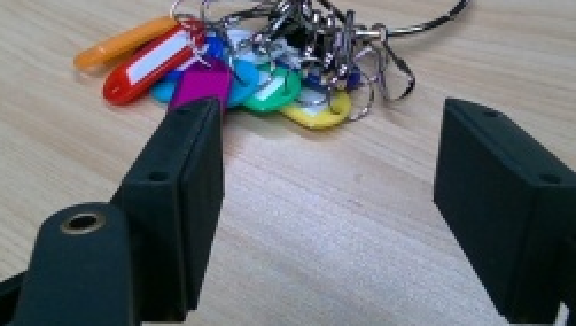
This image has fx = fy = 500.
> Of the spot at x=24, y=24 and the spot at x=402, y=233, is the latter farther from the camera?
no
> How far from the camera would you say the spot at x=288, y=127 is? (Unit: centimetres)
17.5 cm
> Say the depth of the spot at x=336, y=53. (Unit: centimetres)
17.1 cm
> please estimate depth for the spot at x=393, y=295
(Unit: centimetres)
13.5 cm
